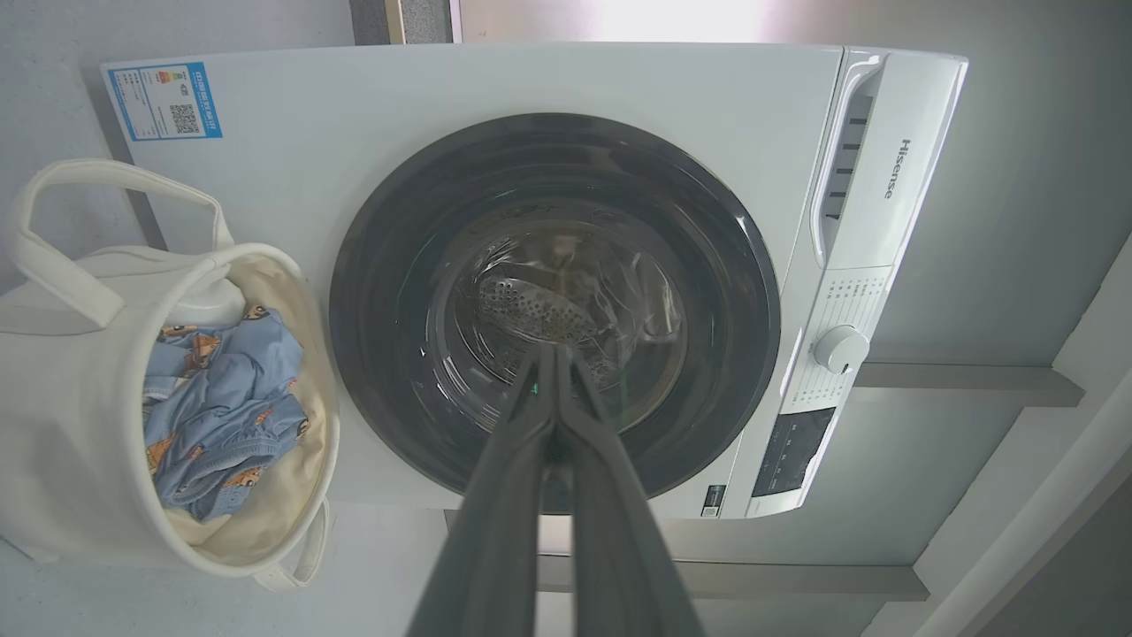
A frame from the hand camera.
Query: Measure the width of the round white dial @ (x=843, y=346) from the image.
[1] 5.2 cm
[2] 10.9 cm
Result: 1
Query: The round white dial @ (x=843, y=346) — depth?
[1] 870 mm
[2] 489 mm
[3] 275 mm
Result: 2
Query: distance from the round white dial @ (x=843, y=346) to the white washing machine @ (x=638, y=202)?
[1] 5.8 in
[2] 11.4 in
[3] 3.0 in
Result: 2
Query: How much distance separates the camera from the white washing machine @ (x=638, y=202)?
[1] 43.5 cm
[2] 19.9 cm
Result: 1
